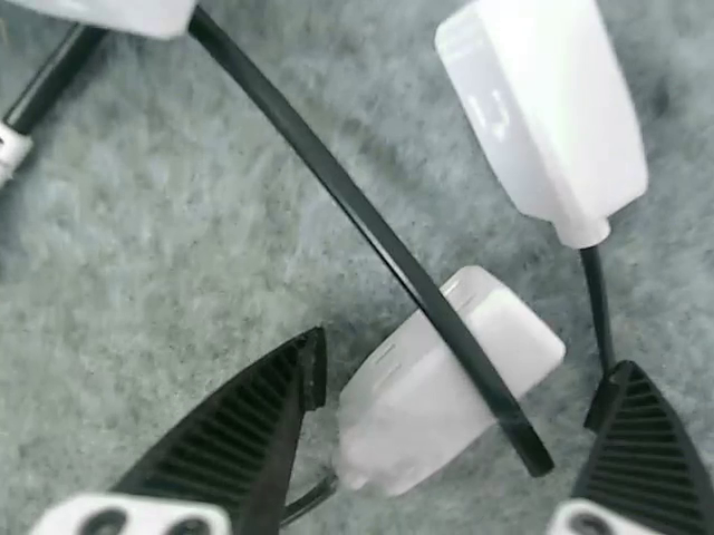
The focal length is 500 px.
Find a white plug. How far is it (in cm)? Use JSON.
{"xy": [533, 71], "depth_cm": 9.1}
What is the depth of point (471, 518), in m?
0.138
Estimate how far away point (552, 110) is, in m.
0.093
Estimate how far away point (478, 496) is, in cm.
13.7
